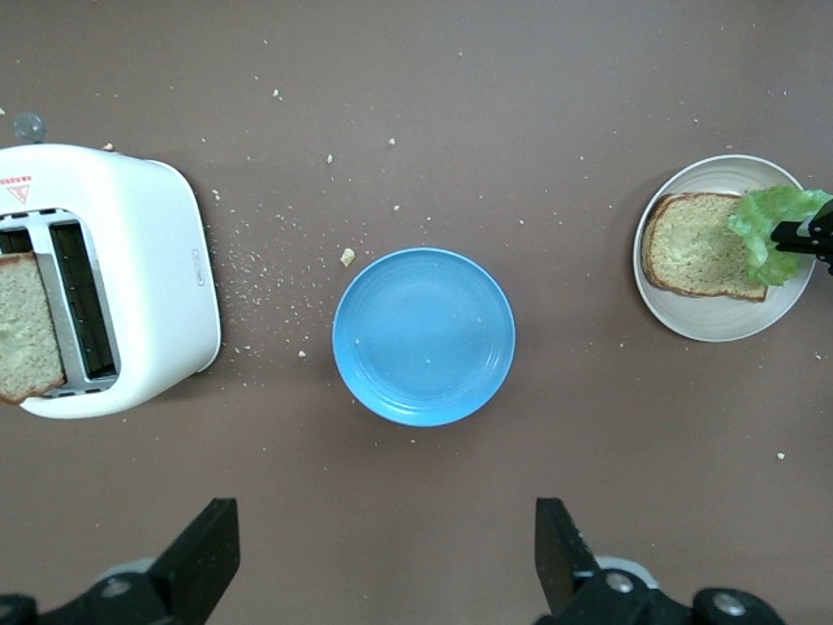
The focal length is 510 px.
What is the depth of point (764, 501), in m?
0.610
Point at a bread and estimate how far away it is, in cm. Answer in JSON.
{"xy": [693, 254], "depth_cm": 53.7}
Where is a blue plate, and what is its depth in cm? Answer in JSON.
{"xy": [423, 328], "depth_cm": 56.4}
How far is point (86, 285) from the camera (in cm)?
42.0
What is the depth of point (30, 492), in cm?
60.2
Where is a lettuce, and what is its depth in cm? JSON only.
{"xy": [762, 208], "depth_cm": 50.2}
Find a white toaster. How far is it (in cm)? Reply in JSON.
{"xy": [111, 224], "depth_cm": 39.2}
